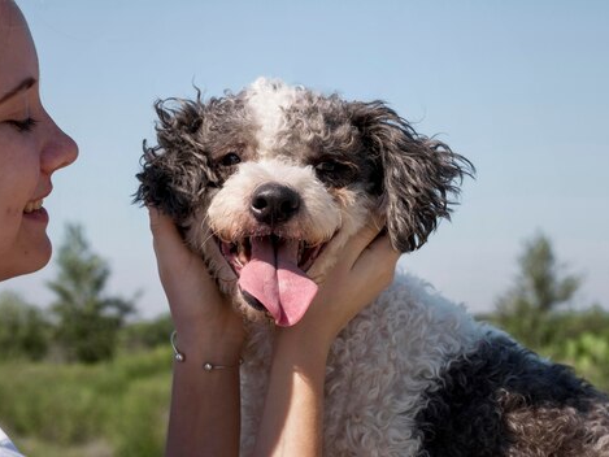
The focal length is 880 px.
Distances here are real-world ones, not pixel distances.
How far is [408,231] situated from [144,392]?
33.9 feet

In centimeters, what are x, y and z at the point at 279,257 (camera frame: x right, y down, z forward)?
(-8, 10, 301)

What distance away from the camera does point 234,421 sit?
2925 mm

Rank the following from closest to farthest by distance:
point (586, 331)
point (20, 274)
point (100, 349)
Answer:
point (20, 274) < point (586, 331) < point (100, 349)

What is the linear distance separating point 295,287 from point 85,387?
39.2 feet

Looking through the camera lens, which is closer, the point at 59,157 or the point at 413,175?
the point at 59,157

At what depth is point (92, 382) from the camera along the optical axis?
14338mm

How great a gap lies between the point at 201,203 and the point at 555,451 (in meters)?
1.48

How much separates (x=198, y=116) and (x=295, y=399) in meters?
1.27

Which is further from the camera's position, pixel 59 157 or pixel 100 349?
pixel 100 349

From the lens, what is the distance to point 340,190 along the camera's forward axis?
3180 millimetres

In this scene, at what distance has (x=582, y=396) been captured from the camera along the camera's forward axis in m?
3.18

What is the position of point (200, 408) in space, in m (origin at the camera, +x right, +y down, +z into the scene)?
(-0.34, 0.59, 2.89)

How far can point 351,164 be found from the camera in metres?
3.26

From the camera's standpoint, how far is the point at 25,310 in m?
18.0

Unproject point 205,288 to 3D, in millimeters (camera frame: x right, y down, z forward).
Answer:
(-334, 204, 2971)

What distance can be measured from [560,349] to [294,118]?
7.91 m

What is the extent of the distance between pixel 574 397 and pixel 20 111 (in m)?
2.14

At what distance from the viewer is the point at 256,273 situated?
2.93 m

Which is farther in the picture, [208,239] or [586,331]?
[586,331]

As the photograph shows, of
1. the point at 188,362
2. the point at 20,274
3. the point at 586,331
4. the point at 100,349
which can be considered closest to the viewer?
the point at 20,274

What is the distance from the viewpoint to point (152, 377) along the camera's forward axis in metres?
14.0

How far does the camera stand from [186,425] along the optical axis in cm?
289
